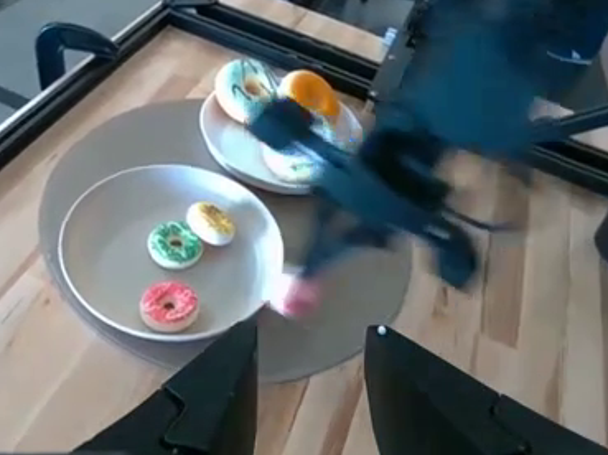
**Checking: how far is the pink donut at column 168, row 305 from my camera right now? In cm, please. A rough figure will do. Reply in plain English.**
I'd say 45 cm.

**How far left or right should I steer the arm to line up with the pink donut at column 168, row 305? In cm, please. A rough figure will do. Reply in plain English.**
Just about 10 cm to the left.

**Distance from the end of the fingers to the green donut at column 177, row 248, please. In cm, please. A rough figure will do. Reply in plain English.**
It's 40 cm.

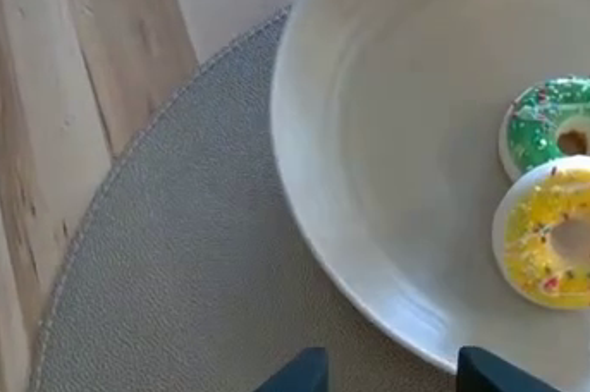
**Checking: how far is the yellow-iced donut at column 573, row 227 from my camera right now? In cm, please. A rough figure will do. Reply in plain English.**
I'd say 17 cm.

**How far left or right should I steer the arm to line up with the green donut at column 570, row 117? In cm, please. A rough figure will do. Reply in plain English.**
Just about 7 cm to the right.

